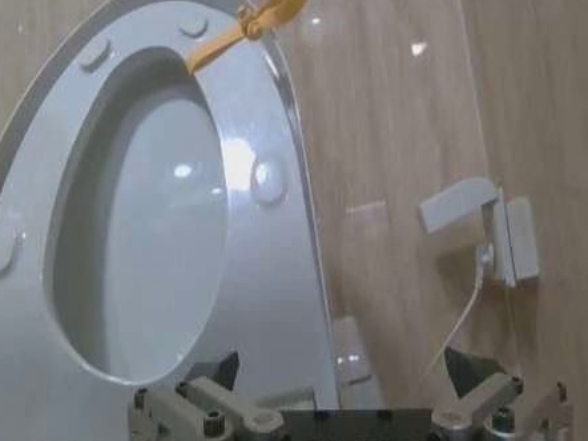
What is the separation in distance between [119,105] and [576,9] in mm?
515

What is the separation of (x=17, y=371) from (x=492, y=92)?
2.169ft

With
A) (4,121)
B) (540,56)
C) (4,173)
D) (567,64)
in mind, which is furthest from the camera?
(4,121)

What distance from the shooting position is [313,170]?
2.527 feet

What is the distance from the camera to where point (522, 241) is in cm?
55.8

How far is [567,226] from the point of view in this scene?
1.471 ft

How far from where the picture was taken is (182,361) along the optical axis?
0.40m

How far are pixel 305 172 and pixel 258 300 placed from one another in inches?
4.08

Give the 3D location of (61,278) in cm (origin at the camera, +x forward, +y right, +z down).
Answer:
(49.2, -25.5, 4.8)

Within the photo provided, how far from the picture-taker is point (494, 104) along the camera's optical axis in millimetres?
638

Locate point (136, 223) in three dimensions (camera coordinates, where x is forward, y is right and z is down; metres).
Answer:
(0.525, -0.186, 0.003)

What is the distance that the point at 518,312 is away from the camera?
0.62m

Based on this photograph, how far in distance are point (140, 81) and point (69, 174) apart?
121 mm

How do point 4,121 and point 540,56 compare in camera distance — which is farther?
point 4,121

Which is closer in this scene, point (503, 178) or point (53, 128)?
point (53, 128)

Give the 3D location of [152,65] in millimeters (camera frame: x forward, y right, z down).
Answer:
(554, -176, -145)

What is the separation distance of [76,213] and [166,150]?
0.12m

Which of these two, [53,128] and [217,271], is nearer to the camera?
[217,271]

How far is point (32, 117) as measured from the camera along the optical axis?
0.56 m

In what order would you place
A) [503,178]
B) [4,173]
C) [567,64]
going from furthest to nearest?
[503,178] → [4,173] → [567,64]

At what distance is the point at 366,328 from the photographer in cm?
73.0

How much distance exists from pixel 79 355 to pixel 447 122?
0.60 m

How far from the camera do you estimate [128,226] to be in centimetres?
52.7
